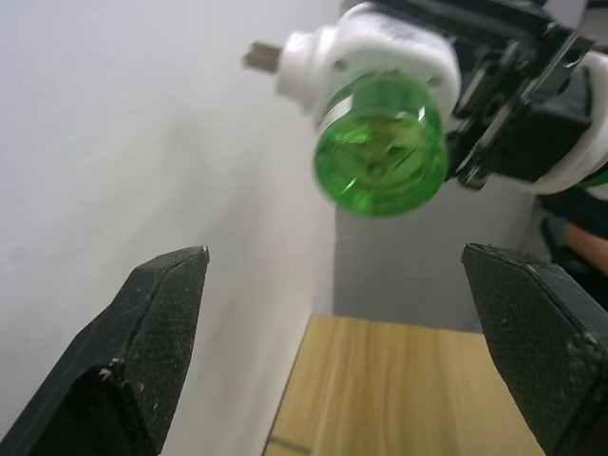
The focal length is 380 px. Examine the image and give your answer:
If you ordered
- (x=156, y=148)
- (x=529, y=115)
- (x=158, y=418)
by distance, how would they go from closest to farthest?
(x=158, y=418)
(x=529, y=115)
(x=156, y=148)

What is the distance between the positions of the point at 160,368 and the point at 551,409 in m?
0.072

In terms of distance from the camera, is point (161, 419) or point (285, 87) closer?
point (161, 419)

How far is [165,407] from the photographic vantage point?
0.072 meters

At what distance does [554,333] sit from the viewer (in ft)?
0.216

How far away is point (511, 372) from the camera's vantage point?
0.078 meters

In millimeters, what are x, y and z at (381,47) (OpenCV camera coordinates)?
(27, -61, 126)

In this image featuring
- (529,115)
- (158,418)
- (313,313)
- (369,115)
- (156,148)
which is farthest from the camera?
(313,313)

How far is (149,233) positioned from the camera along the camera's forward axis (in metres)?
0.183

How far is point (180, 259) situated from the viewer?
0.282ft

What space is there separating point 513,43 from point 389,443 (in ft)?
1.226

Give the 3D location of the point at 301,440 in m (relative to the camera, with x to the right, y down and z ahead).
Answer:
(-0.001, 0.221, 0.383)

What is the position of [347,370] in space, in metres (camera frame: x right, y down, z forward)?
(0.056, 0.181, 0.471)

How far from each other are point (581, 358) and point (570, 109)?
0.125 metres

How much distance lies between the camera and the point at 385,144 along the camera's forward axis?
11.8cm

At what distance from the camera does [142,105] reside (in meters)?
0.174

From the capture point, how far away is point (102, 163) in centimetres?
15.2

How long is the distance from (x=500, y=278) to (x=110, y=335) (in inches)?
3.15

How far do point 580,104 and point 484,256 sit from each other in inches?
4.13

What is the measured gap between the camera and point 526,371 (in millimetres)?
73

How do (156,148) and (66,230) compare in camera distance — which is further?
(156,148)

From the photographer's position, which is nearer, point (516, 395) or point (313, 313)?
point (516, 395)

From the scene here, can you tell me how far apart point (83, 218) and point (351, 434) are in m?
0.355
